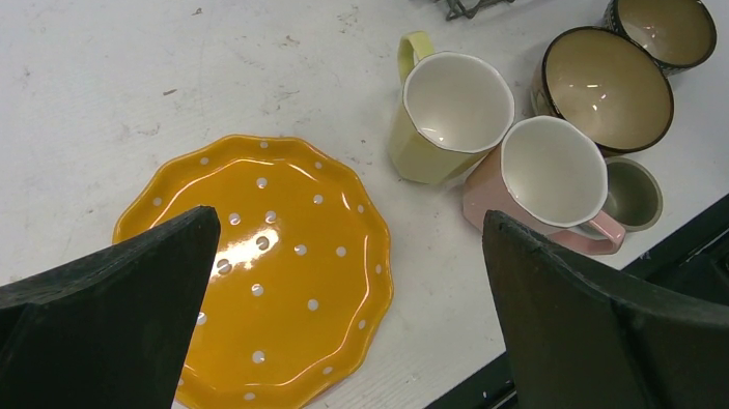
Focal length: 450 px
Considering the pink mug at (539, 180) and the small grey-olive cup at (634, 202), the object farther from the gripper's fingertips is the small grey-olive cup.
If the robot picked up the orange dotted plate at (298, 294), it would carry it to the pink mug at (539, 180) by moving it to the right in the frame.
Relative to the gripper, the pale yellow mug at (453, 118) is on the right.
